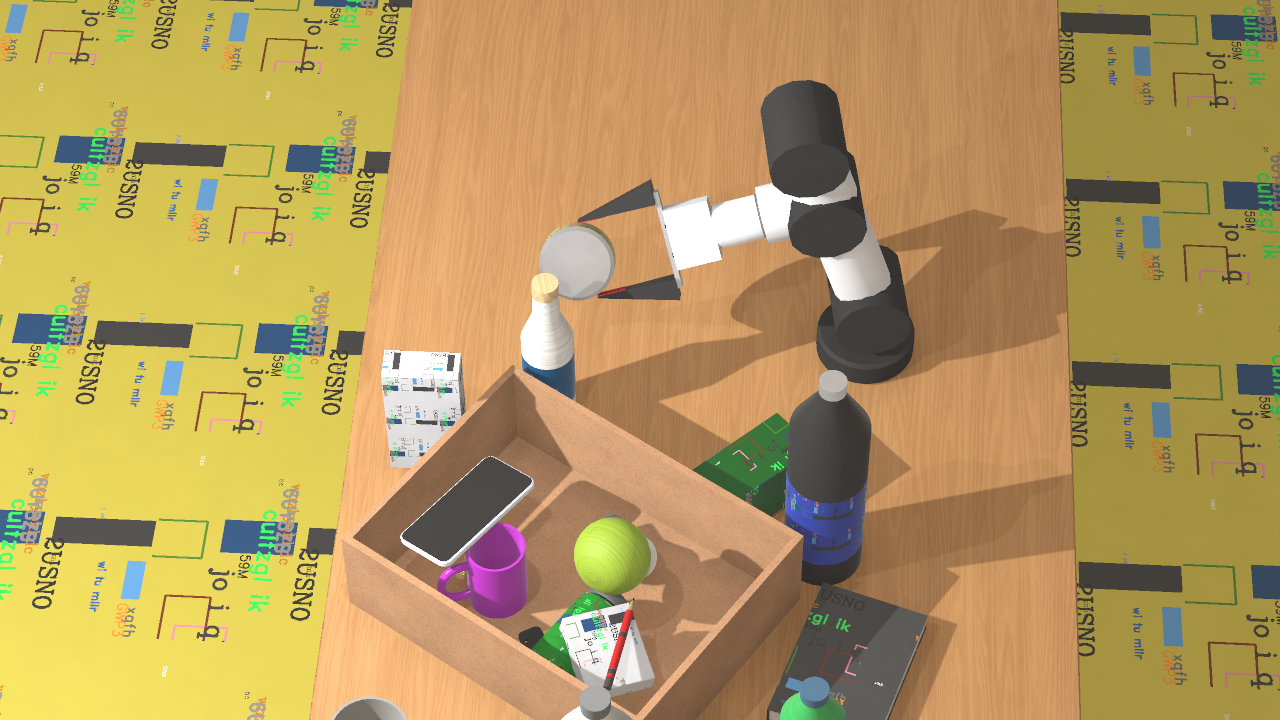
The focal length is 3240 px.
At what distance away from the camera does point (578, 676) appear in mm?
3458

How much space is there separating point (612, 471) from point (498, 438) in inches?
5.60

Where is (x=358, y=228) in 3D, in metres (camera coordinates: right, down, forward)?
(-0.430, -0.201, 4.938)

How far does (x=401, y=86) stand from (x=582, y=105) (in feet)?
0.760

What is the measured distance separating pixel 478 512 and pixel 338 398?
4.005ft

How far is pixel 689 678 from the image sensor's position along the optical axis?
11.190 feet

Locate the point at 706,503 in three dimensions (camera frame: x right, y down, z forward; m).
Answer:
(0.073, 0.158, 3.564)

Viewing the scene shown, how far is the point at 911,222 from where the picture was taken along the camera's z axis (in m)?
3.938

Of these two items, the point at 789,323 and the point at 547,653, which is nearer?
the point at 547,653

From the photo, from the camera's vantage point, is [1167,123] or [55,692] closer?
[55,692]

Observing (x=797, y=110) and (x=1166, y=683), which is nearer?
(x=797, y=110)

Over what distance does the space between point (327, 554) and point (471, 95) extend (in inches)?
31.76

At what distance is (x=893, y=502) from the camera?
3673mm

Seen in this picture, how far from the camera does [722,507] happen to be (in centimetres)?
354.8

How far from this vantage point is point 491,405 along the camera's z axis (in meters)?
3.634

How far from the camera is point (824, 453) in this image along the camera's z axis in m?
3.418

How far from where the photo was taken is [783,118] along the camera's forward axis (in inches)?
137.53
